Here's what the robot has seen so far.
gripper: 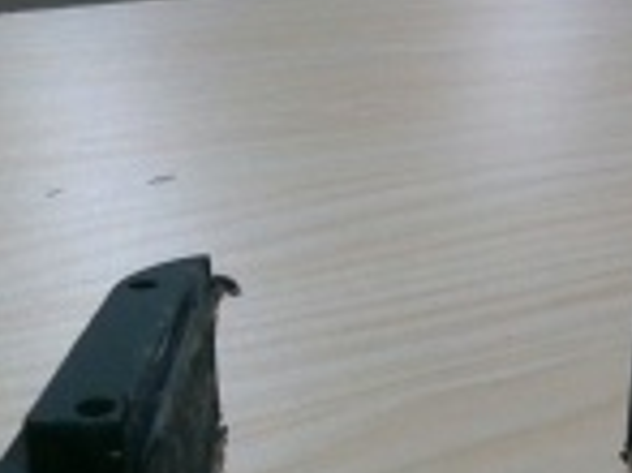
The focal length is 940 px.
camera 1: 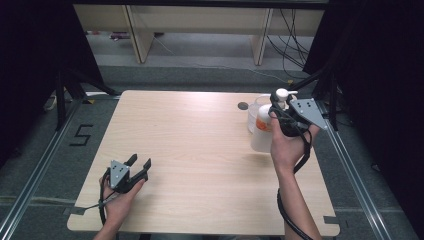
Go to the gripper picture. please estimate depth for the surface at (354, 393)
206 mm from the camera.
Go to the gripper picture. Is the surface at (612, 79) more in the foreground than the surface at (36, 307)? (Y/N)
N
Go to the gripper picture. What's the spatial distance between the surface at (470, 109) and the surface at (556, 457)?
Around 186 mm, point to point.
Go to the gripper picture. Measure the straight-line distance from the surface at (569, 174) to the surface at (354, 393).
Around 132 mm.
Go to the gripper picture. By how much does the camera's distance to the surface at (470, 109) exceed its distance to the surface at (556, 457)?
About 161 mm.
